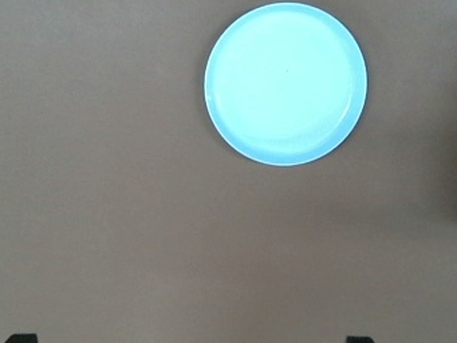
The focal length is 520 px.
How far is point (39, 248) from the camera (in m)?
0.669
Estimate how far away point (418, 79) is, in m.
0.604
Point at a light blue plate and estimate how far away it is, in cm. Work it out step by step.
Position in the image: (287, 82)
Endpoints: (286, 3), (286, 165)
Size in the image = 165 - 3 = 162 px
Physical size ≈ 18.5 cm
Depth = focal length · physical size / size in the image = 520 · 18.5 / 162 = 59.4 cm
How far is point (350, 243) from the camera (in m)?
0.650
